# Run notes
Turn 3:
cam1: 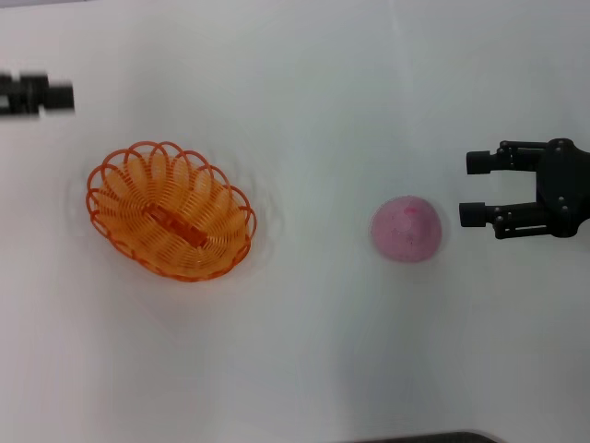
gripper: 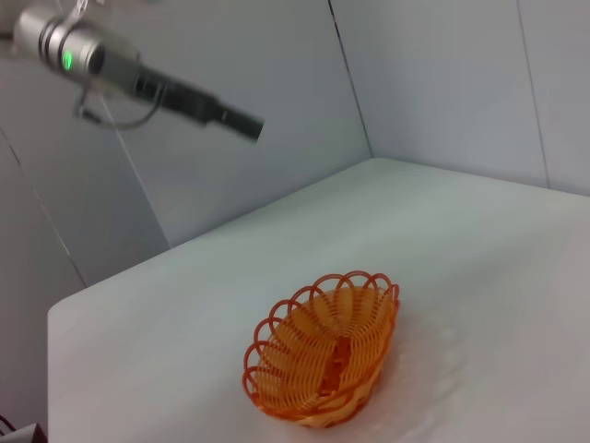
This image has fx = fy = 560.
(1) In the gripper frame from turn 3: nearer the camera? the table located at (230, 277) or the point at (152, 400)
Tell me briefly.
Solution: It looks like the point at (152, 400) is nearer.
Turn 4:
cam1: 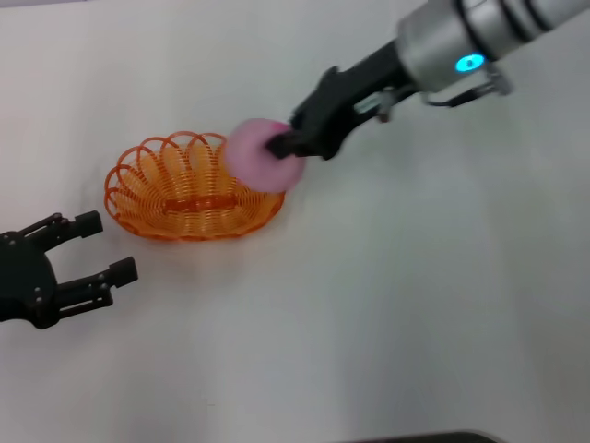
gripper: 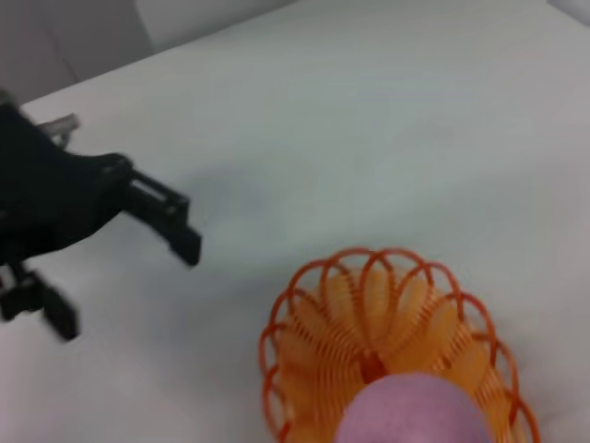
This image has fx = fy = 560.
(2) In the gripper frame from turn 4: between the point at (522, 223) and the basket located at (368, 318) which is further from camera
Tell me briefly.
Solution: It would be the point at (522, 223).
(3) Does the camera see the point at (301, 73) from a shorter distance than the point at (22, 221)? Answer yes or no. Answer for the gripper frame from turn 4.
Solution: no
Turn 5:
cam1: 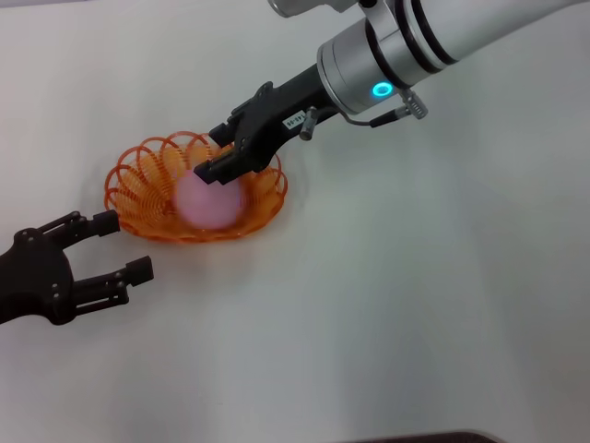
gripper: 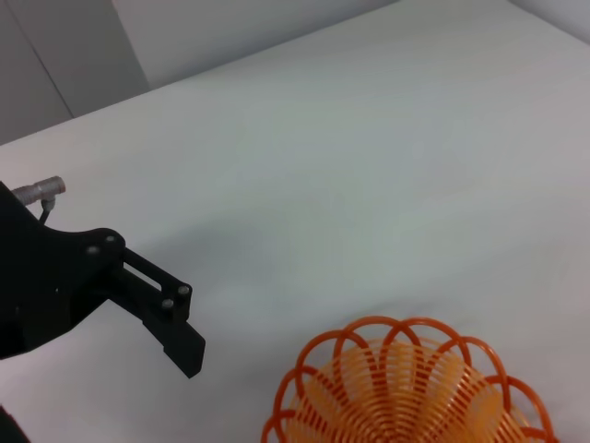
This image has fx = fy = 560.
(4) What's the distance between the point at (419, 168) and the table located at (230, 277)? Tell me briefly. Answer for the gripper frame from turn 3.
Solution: That's roughly 36.2 centimeters.
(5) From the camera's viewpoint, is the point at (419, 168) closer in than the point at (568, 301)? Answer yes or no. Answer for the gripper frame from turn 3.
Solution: no
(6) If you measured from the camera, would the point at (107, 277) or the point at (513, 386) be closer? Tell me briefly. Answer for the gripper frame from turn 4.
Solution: The point at (513, 386) is in front.
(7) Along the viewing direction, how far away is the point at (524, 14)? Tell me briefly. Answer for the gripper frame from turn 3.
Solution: Somewhere near 61.1 centimeters.
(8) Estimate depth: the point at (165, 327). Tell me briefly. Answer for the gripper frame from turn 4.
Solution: I'd say 39.4 centimeters.
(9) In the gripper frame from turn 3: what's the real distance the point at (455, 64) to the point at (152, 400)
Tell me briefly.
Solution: 55.6 centimeters
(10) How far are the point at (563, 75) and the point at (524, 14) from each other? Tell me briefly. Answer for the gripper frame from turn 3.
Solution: Estimated: 7.9 centimeters.
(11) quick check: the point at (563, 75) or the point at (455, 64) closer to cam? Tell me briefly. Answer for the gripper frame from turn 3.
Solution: The point at (563, 75) is nearer.
